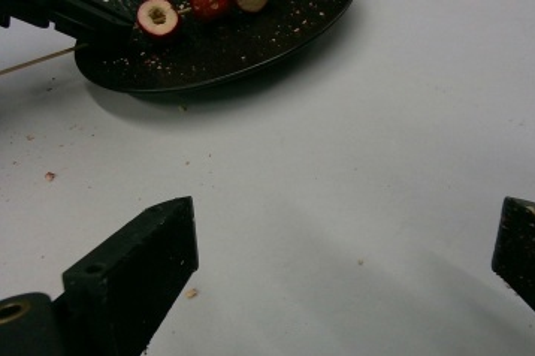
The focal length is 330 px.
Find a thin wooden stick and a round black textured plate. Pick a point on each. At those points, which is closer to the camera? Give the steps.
Thin wooden stick: at (54, 56), depth: about 27.1 cm
Round black textured plate: at (221, 48), depth: about 22.4 cm
Compare the depths: 22.4 < 27.1
Closer: round black textured plate
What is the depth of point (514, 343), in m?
0.105
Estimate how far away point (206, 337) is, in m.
0.121
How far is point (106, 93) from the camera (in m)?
0.228
